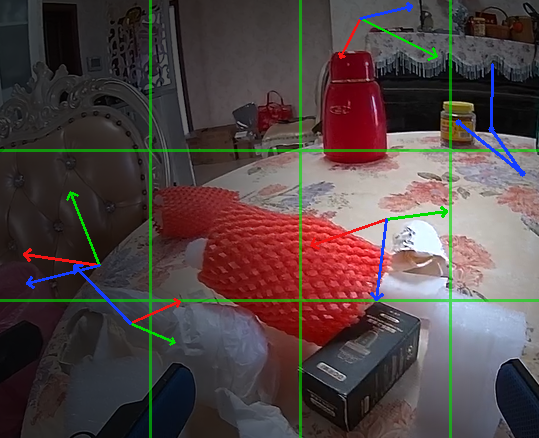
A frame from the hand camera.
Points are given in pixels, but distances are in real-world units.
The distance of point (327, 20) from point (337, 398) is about 416 cm.
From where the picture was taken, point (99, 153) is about 68 cm away.
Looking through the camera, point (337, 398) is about 18 cm away.
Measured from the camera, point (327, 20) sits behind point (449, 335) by 342 cm.
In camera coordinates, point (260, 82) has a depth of 403 cm.
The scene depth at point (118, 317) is 21 cm.
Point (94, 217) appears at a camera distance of 68 cm.
